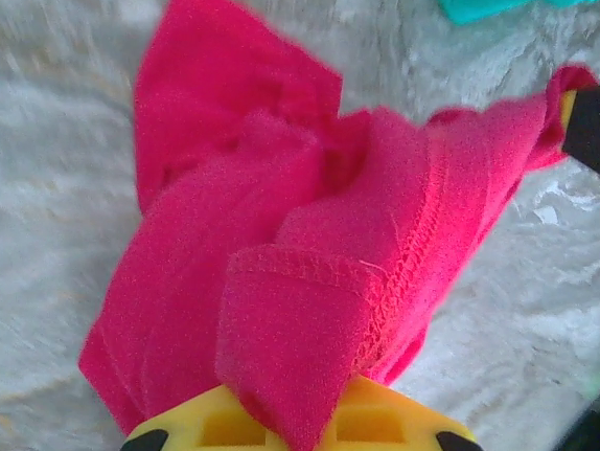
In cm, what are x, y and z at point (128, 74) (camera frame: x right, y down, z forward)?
(-11.5, -10.1, 27.4)

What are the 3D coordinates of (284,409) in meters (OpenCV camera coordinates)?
(-0.003, 0.031, 0.068)

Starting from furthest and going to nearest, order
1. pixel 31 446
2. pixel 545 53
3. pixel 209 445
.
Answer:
pixel 545 53
pixel 31 446
pixel 209 445

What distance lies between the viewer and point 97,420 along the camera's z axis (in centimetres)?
25.2

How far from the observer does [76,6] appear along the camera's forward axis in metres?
0.264

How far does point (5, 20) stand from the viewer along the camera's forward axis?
0.812 ft

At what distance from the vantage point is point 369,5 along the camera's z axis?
0.358 metres

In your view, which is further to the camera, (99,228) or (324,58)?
(324,58)

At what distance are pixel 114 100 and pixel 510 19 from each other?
0.400m

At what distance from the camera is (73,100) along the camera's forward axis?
0.260 metres

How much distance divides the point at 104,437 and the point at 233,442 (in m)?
0.234

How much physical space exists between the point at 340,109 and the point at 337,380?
0.297m

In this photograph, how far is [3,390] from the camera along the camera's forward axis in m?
0.233

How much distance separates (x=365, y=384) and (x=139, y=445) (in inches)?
1.63

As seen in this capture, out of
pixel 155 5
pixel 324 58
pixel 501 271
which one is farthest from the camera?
pixel 501 271

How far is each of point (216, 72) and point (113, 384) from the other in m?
0.216

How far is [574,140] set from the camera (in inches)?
9.49

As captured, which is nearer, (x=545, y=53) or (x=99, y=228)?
(x=99, y=228)

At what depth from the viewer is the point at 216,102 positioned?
0.292 meters

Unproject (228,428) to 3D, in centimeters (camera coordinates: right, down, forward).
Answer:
(-1.3, 3.6, 7.1)

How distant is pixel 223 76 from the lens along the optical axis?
0.972ft

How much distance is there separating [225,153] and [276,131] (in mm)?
37

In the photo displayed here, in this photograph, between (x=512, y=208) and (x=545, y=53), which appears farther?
(x=545, y=53)
